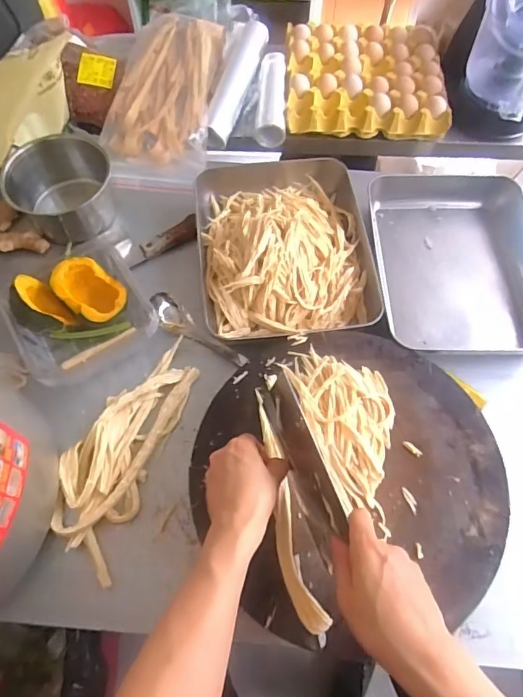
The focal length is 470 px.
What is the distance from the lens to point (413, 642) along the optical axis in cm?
32.6

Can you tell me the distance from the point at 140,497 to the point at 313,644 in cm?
24.7

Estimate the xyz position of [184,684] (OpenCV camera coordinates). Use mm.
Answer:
(-52, 229, 322)

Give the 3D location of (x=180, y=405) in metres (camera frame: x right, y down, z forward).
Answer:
(-0.105, 0.074, 0.611)

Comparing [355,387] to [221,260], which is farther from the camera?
[221,260]

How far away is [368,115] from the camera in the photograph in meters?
0.847

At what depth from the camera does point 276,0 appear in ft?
4.900

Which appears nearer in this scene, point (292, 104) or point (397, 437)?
point (397, 437)

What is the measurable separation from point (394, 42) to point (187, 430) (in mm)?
866

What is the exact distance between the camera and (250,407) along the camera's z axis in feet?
1.840

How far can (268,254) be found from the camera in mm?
622

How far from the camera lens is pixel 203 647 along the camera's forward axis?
1.119 ft

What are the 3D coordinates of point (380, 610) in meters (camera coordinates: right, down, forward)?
(0.086, 0.190, 0.343)

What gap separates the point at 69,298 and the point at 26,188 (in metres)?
0.257

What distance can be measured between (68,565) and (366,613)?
0.351 meters

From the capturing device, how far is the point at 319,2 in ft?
5.076

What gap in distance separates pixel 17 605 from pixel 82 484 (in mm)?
133

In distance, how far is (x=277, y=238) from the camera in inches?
24.83

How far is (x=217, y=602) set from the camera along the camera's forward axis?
0.364 m

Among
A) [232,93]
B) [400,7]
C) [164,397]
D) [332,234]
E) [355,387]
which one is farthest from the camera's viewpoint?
[400,7]

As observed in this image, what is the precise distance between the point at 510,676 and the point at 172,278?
773 millimetres

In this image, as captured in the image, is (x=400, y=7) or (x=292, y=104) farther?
(x=400, y=7)

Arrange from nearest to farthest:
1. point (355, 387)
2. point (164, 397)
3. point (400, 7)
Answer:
point (355, 387), point (164, 397), point (400, 7)
